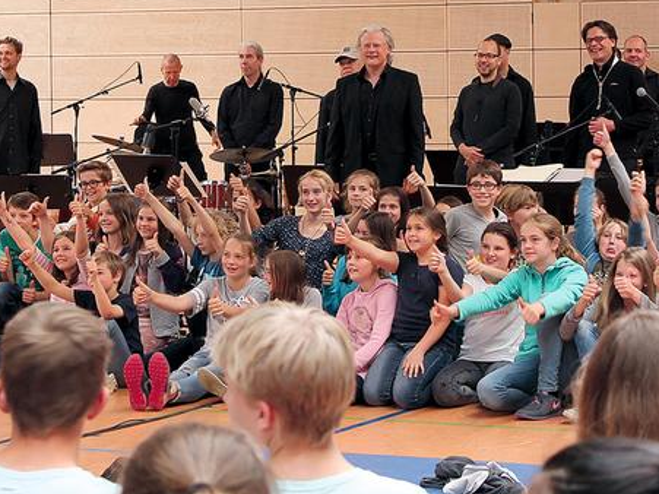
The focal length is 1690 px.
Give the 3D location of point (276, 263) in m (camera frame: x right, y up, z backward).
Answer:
(-0.26, -0.08, -8.25)

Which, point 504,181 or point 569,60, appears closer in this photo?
point 504,181

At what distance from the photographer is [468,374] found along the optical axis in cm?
825

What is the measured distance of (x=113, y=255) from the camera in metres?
9.06

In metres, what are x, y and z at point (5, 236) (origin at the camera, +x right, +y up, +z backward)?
(-1.89, 0.06, -9.86)

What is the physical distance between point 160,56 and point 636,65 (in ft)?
16.4

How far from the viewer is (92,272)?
8759 millimetres

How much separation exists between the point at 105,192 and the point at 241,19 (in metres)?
4.90

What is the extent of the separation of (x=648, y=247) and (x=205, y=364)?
229 cm

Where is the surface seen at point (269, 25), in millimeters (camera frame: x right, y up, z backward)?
(-530, 1957, -15001)

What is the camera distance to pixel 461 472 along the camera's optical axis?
614cm

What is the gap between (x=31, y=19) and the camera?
15.5 m

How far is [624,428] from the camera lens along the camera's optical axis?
9.40 ft

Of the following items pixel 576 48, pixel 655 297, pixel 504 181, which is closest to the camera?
pixel 655 297

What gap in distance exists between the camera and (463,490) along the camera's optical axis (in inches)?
235

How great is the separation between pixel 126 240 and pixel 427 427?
236cm

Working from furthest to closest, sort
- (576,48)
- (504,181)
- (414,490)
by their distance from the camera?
1. (576,48)
2. (504,181)
3. (414,490)

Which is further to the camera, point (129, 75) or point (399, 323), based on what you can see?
point (129, 75)

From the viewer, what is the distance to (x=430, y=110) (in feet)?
48.2

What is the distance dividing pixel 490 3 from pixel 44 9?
413cm

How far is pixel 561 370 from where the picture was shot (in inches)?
314

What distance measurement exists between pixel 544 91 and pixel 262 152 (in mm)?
3404

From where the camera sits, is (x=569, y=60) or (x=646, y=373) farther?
(x=569, y=60)
